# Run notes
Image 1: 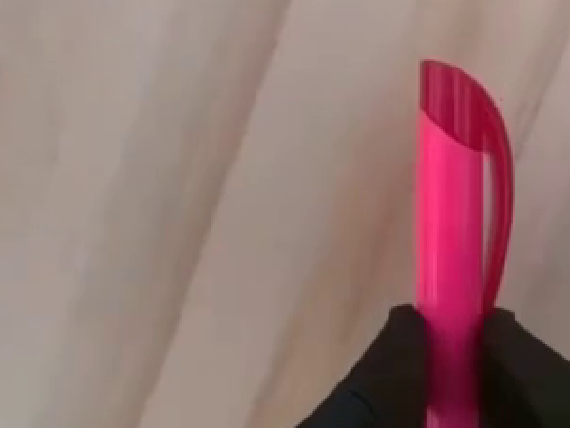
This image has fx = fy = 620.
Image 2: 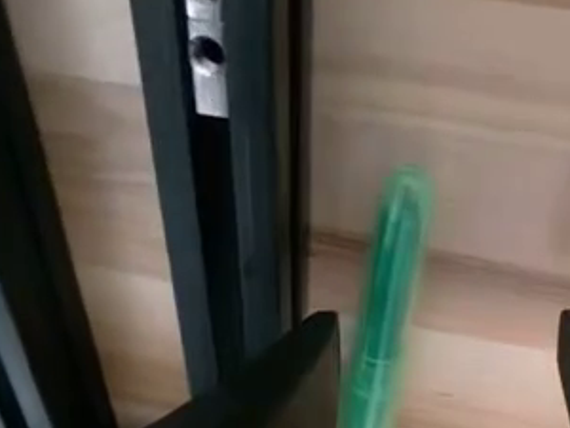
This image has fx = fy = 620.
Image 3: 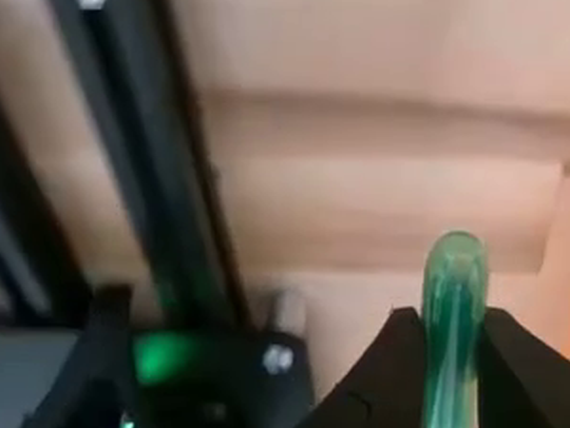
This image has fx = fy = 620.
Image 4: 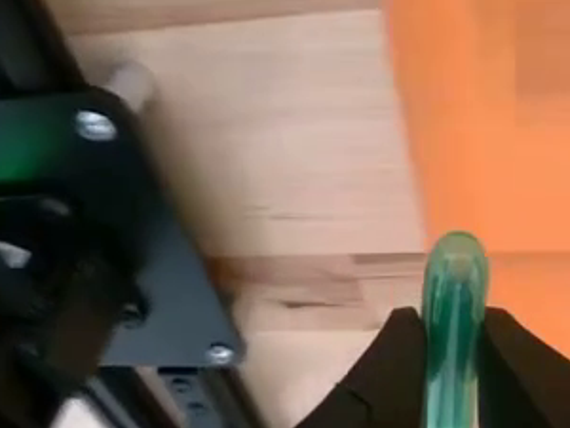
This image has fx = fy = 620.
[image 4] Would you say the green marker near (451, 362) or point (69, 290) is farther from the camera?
point (69, 290)
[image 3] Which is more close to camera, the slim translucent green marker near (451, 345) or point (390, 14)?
the slim translucent green marker near (451, 345)
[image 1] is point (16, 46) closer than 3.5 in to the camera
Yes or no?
no
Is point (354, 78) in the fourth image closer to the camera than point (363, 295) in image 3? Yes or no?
yes
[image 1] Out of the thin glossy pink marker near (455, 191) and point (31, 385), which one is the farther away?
point (31, 385)
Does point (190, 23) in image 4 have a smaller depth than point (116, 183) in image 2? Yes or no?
no
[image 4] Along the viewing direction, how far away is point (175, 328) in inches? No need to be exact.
10 in
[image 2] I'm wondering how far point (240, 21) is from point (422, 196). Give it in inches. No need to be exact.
2 in
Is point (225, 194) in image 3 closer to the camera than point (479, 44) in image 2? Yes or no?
no
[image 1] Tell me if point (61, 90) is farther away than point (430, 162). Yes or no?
yes
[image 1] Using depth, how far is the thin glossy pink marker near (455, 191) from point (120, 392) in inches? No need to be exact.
4 in
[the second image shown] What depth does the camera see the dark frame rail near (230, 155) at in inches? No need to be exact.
4 in
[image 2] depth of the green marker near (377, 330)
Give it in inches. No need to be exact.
5 in
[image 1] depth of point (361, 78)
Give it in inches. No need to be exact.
5 in
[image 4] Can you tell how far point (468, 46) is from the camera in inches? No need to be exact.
6 in
